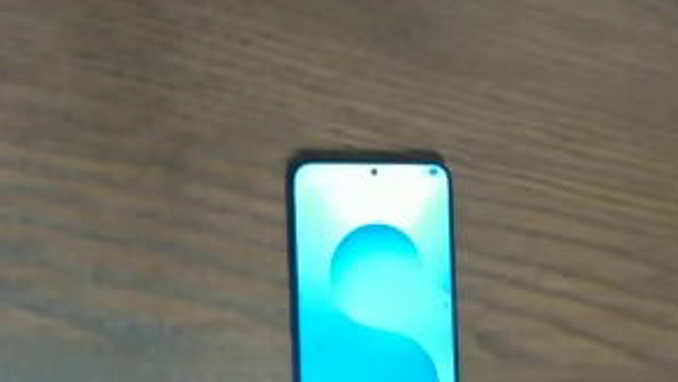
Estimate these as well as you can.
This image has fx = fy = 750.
Q: which one is more distant the spot at 12,373 or the spot at 466,121
(A) the spot at 12,373
(B) the spot at 466,121
A: B
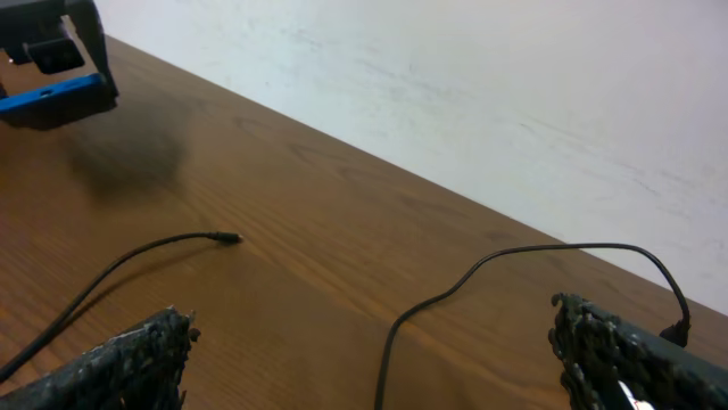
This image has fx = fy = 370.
Q: which one is more distant the spot at 247,344 or the spot at 620,120
(A) the spot at 247,344
(B) the spot at 620,120
A: B
